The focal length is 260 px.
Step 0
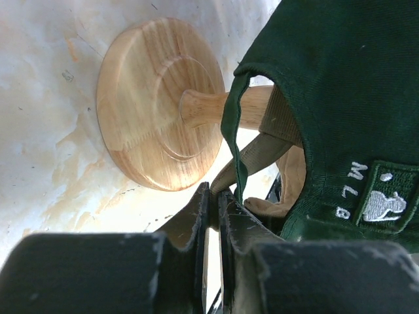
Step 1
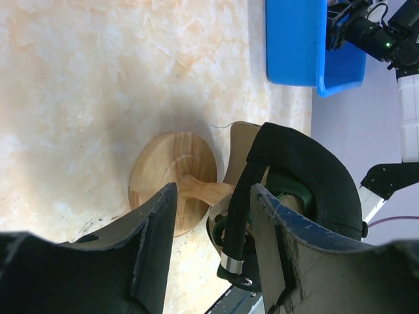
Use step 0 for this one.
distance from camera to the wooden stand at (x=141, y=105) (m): 0.19
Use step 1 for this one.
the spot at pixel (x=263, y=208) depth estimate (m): 0.11
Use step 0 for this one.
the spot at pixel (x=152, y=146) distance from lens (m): 0.21
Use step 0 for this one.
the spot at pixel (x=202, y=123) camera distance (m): 0.23
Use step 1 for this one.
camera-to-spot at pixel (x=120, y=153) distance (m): 0.31
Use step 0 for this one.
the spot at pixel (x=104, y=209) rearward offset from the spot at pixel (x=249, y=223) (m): 0.11
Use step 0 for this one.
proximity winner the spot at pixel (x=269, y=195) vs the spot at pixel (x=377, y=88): spot at pixel (x=377, y=88)
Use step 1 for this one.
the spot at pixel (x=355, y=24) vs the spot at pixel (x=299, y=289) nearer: spot at pixel (x=299, y=289)
